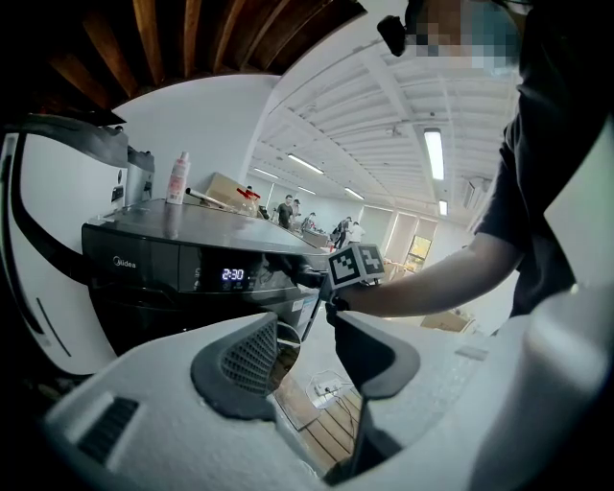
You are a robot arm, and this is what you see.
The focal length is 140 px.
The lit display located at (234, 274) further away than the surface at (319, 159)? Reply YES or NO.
NO
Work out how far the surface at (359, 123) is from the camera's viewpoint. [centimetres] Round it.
approx. 185 centimetres
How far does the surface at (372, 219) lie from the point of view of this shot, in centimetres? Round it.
approx. 486 centimetres
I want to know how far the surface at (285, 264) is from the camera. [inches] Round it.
approx. 13 inches
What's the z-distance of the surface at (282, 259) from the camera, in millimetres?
approx. 328 millimetres
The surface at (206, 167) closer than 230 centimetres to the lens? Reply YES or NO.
YES
